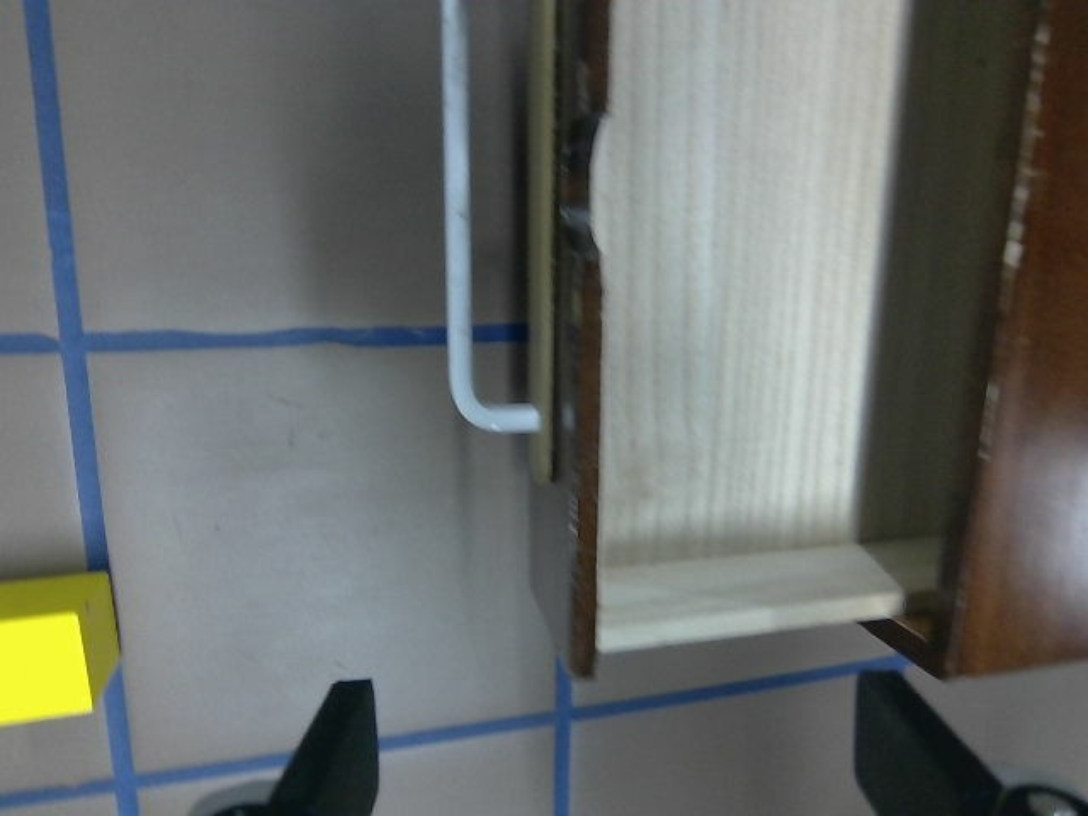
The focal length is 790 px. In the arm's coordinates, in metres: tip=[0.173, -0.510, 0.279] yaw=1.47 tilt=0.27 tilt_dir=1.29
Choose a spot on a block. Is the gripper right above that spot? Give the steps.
Block: pixel (58, 621)
Spot straight below the gripper: (437, 440)
Gap right in the image ≈ -0.175 m
Gap up in the image ≈ -0.060 m
Image right, in the arm's axes = (cos(yaw), sin(yaw)) = (cos(1.47), sin(1.47)) = (0.101, 0.995)
Image up, in the arm's axes = (-sin(yaw), cos(yaw)) = (-0.995, 0.101)
Move = gap right × image right + gap up × image up = -0.175 × (0.101, 0.995) + (-0.060) × (-0.995, 0.101) = (0.042, -0.180) m
Target = tip + move = (0.173, -0.510) + (0.042, -0.180) = (0.215, -0.690) m
Length of the move = √(0.042² + (-0.180)²) = 0.185 m
Lined up (within 0.02 m)? 0.185 ≥ 0.02, so no
